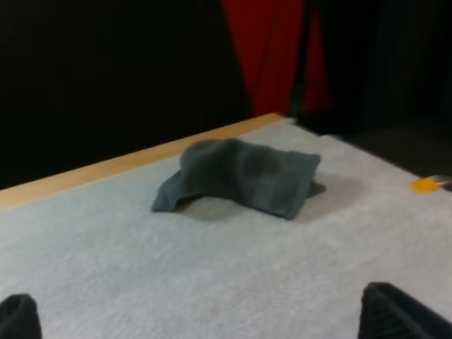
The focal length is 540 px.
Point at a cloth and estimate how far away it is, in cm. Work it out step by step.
Location: (268, 179)
Endpoints: (174, 174), (313, 182)
Size in the image = sqrt((313 - 174)^2 + (182 - 174)^2) = 139 px
True size: about 18.5 cm
Depth = focal length * true size / size in the image = 540 * 18.5 / 139 = 71.9 cm
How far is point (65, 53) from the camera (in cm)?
99.5
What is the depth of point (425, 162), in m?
1.249
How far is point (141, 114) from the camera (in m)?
1.139
